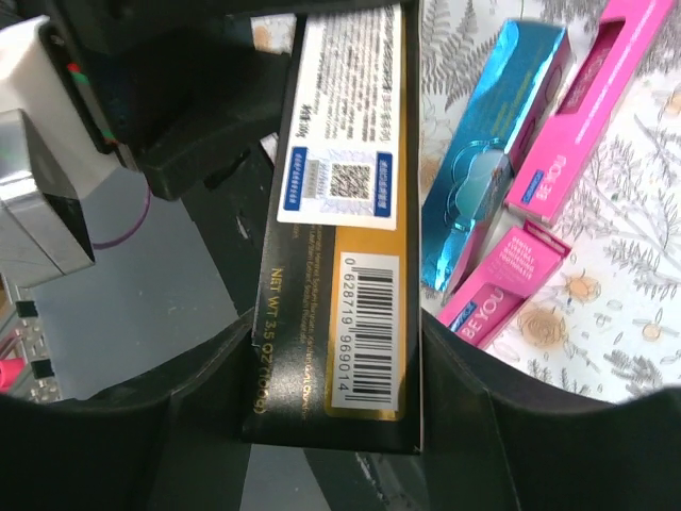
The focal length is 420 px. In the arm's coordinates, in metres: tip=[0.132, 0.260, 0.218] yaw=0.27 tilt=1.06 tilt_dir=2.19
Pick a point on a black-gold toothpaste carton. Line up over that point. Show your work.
Black-gold toothpaste carton: at (334, 382)
Spot straight below the gripper: (336, 313)
Offset right in the image ≈ 0.019 m
Offset up in the image ≈ -0.016 m
Image right, in the arm's axes = (cos(yaw), sin(yaw)) = (cos(0.27), sin(0.27)) = (0.964, 0.267)
Image up, in the arm's axes = (-sin(yaw), cos(yaw)) = (-0.267, 0.964)
Move = offset right × image right + offset up × image up = 0.019 × (0.964, 0.267) + (-0.016) × (-0.267, 0.964) = (0.023, -0.010) m
Goal = tip + move = (0.132, 0.260) + (0.023, -0.010) = (0.155, 0.250) m
Distance to move = √(0.023² + (-0.010)²) = 0.025 m
Lined up before moving (within 0.02 m)? 0.025 ≥ 0.02, so no
